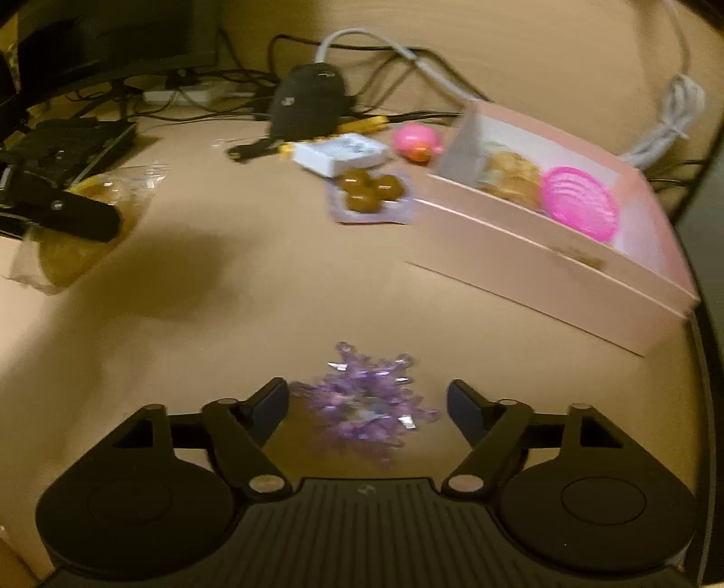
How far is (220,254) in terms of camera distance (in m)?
0.212

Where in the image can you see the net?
[579,204]

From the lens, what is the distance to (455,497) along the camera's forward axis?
0.054 meters

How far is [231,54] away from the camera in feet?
1.222

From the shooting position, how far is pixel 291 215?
0.240 m

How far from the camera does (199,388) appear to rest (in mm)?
155

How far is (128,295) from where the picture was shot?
7.30 inches

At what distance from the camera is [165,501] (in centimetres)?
4.4

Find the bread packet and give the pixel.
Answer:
[69,261]

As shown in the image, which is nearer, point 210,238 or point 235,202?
point 210,238

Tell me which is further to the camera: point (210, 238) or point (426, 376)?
point (210, 238)

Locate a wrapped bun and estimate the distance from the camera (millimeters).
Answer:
(512,174), 243 millimeters

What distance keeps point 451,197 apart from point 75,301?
261mm

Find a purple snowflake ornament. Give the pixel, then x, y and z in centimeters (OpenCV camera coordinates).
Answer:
(367, 407), at (0.0, 5.0, 15.7)

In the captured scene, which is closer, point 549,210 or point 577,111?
point 549,210

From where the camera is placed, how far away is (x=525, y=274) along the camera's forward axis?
0.607 ft

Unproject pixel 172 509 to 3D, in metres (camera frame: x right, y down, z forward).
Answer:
(-0.034, 0.036, 0.043)

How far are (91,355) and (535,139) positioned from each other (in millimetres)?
402

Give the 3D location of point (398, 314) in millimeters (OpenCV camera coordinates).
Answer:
(18, 6, 193)

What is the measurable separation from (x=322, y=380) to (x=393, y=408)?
38mm

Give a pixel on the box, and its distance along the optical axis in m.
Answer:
(543, 253), 0.169 m

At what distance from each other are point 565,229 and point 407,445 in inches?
5.36
